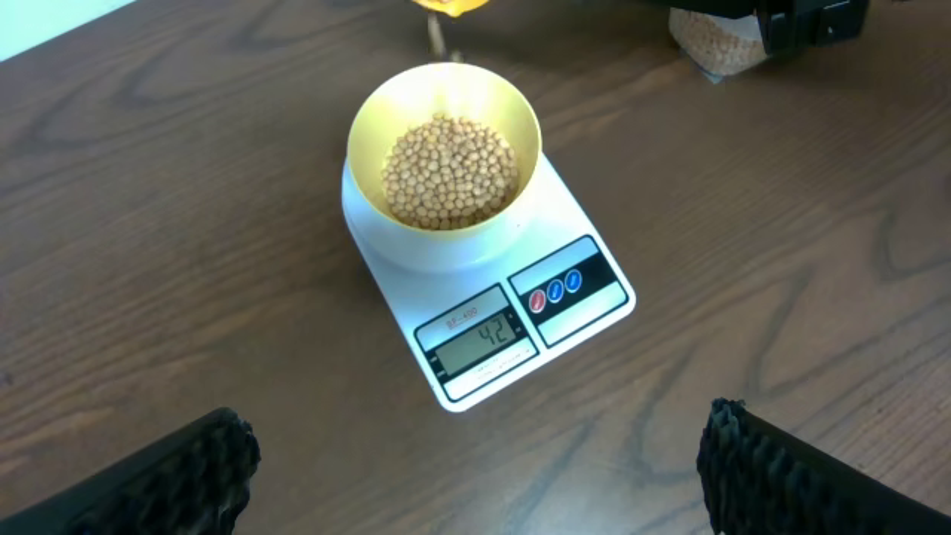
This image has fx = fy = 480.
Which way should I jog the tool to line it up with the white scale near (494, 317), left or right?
right

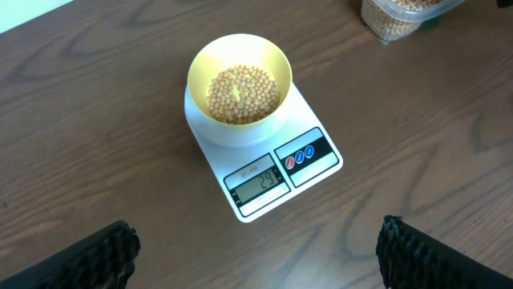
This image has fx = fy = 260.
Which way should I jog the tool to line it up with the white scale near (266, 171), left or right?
right

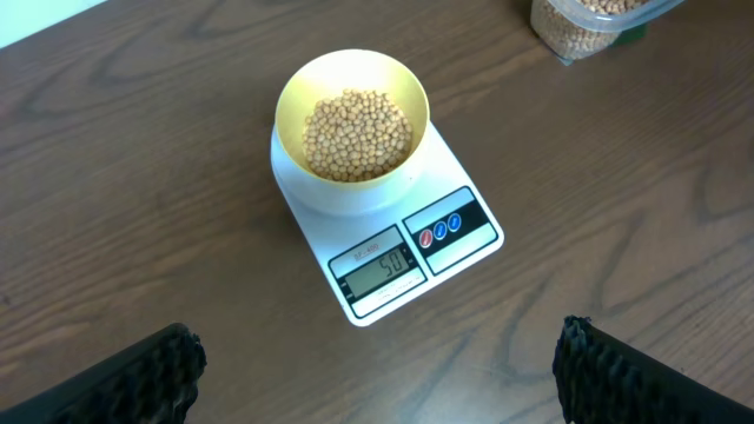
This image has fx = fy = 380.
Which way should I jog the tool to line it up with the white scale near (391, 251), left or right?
right

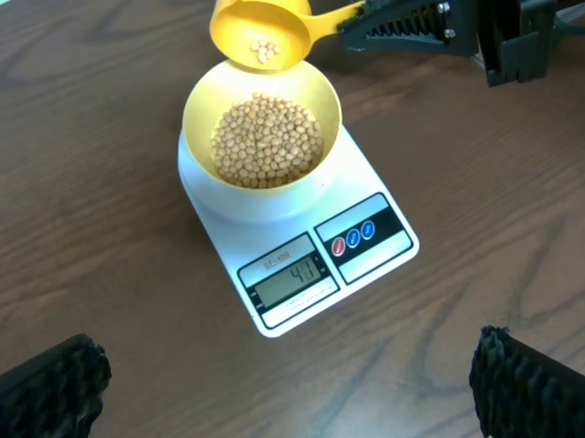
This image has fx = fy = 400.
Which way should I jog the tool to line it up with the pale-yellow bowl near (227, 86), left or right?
left

